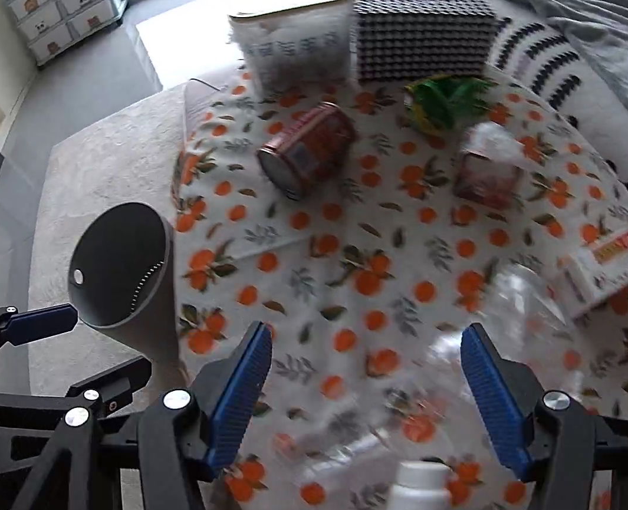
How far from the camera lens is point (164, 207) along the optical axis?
3.012 feet

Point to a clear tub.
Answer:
(293, 34)

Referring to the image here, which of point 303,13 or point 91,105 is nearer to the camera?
point 303,13

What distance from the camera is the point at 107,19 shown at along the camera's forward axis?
160.9 cm

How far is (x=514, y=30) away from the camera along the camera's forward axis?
0.481 meters

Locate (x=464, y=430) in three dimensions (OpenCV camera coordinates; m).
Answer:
(0.119, 0.147, 0.255)

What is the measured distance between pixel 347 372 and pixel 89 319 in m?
0.467

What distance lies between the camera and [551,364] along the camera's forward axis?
0.264 meters

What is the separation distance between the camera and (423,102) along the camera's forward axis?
344 mm

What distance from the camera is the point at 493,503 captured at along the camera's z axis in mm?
221

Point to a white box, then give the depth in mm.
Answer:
(611, 262), 245 mm

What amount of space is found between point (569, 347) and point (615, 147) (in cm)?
32.1

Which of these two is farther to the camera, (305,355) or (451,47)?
(451,47)

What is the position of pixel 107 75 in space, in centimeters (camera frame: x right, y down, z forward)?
(-104.0, -83.6, 140.4)

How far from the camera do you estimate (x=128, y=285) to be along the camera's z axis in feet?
2.344

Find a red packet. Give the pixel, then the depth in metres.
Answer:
(486, 173), 0.312 metres

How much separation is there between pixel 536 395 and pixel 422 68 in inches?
18.17

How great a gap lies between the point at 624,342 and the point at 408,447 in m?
0.239

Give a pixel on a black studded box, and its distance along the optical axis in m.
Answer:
[422, 32], 0.376 m

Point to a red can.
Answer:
(308,150)

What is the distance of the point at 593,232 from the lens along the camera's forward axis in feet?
1.016

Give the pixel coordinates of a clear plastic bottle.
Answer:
(523, 318)

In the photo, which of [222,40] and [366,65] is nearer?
[366,65]
